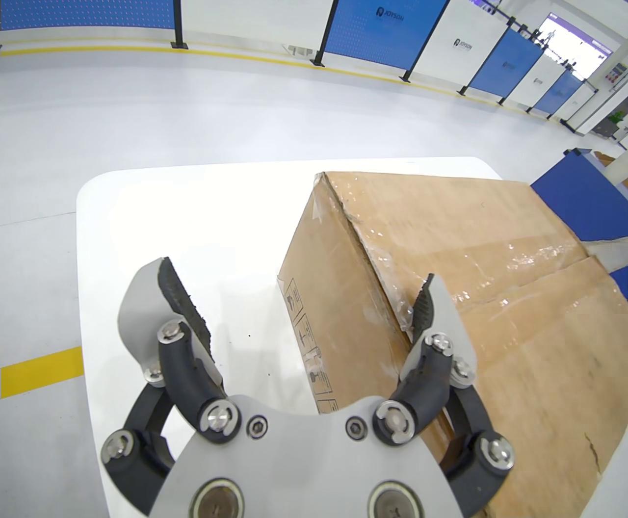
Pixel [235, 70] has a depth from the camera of 1986 millimeters.
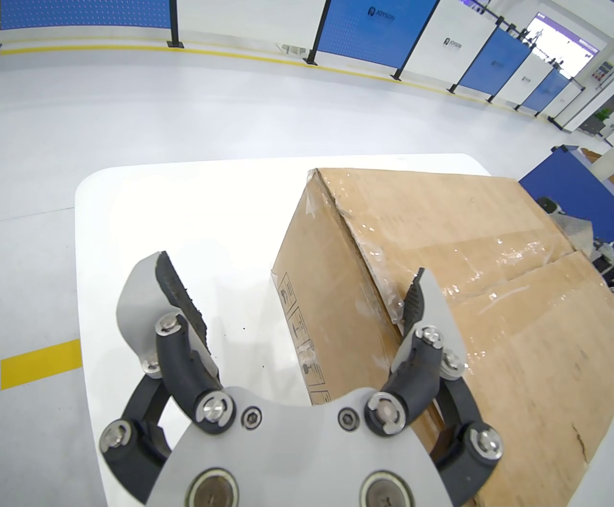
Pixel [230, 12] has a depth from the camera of 1951 millimeters.
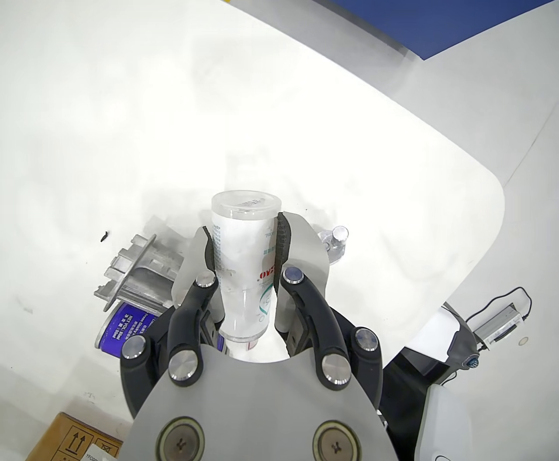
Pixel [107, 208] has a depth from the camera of 156 millimeters.
